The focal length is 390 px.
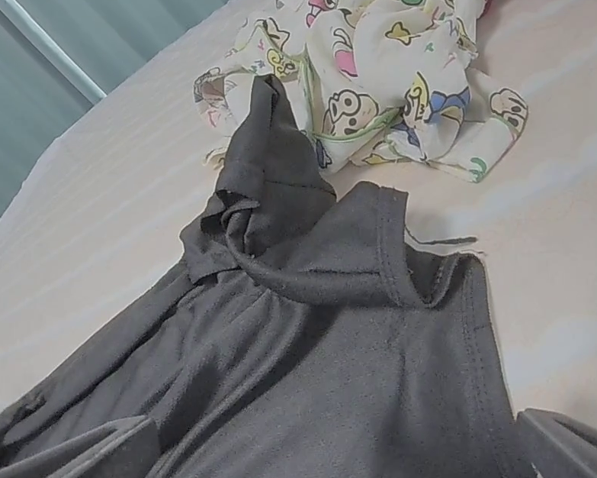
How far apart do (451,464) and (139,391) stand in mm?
194

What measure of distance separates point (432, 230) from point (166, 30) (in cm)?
154.0

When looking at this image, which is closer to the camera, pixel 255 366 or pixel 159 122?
pixel 255 366

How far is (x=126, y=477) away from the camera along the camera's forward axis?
7.9 centimetres

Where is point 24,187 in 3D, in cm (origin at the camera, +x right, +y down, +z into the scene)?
(-94.2, -16.8, 119.6)

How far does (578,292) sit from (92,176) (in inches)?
28.84

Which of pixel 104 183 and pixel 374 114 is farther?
pixel 104 183

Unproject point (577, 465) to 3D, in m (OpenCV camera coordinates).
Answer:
(0.054, 0.045, 0.060)

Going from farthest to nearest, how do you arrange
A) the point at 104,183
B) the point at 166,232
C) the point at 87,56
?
the point at 87,56
the point at 104,183
the point at 166,232

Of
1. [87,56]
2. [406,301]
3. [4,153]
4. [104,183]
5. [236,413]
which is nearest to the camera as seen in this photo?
[406,301]

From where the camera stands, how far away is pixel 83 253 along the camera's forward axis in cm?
46.2

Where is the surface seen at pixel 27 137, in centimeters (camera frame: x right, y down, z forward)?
(-128.6, -46.7, 163.1)

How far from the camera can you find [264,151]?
0.640 feet

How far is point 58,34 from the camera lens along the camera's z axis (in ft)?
4.35

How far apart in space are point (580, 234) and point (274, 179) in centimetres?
14.7

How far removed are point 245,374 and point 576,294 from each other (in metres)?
0.16

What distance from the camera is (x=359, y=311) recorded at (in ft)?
0.60

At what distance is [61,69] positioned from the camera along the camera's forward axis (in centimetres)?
141.4

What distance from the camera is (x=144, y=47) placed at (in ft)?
4.66

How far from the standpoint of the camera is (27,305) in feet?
1.63

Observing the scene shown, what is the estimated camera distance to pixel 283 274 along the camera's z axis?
184 millimetres

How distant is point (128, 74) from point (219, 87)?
1.39 meters

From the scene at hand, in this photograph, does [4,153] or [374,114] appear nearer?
[374,114]
